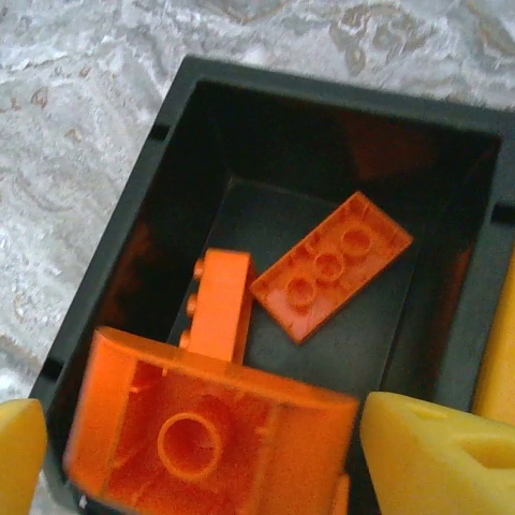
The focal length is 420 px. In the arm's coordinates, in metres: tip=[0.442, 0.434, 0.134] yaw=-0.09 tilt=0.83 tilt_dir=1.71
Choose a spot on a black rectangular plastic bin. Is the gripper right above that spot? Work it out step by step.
Black rectangular plastic bin: at (177, 141)
Going straight down, the gripper lands at: (210, 416)
Error right in the picture ~ -0.014 m
Error up in the picture ~ 0.094 m
Picture right, in the arm's axes = (cos(yaw), sin(yaw)) = (cos(-0.09), sin(-0.09)) = (0.996, -0.090)
Picture up, in the arm's axes = (-sin(yaw), cos(yaw)) = (0.090, 0.996)
Move = error right * picture right + error up * picture up = -0.014 * (0.996, -0.090) + 0.094 * (0.090, 0.996) = (-0.005, 0.095) m
New position = tip + move = (0.442, 0.434) + (-0.005, 0.095) = (0.437, 0.529) m
Distance to move = sqrt((-0.005)**2 + 0.095**2) = 0.095 m
Lined up (within 0.02 m)? 0.095 >= 0.02, so no
